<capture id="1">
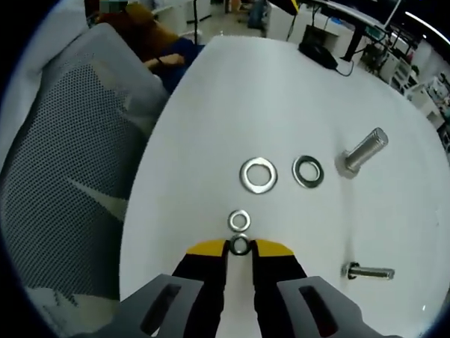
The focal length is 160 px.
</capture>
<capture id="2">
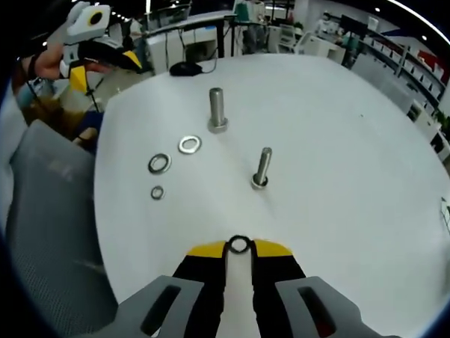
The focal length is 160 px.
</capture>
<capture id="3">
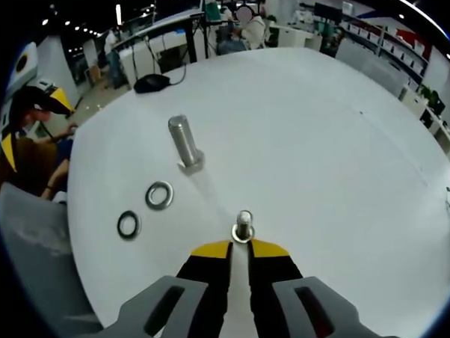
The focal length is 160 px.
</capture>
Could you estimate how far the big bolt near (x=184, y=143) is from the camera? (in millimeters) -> 153 millimetres
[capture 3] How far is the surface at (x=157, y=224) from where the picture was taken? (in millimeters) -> 151 millimetres
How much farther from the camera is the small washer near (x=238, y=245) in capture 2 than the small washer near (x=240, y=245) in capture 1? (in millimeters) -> 28 millimetres
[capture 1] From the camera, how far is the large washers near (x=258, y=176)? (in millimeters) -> 148 millimetres
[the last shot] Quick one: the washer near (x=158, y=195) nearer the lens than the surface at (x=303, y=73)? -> yes
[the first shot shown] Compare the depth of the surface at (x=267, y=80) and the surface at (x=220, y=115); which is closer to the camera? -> the surface at (x=220, y=115)
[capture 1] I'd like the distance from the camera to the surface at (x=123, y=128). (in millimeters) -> 177 millimetres
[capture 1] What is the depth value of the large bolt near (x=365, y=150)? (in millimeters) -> 106 millimetres
